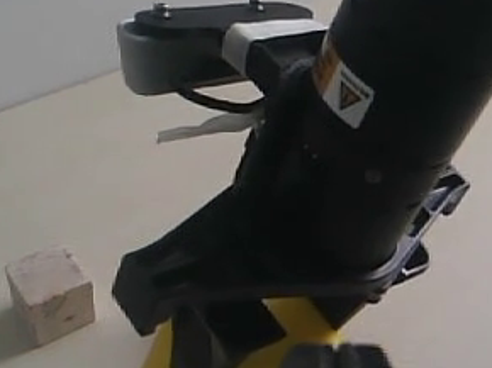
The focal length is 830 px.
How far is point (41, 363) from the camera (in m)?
0.518
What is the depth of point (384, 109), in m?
0.266
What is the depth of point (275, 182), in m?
0.297
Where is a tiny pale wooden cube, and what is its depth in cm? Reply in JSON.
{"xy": [50, 285], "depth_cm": 51.0}
